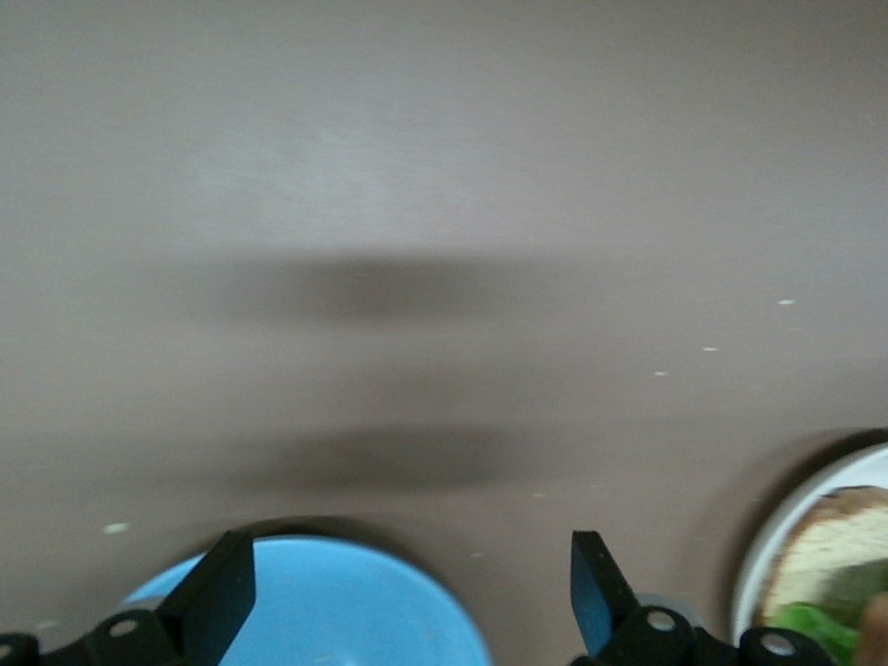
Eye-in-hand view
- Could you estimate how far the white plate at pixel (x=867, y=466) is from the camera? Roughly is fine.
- 11 in.
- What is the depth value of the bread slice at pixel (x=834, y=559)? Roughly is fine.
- 11 in.
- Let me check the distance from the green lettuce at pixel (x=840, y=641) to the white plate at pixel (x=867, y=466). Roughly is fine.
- 4 in.
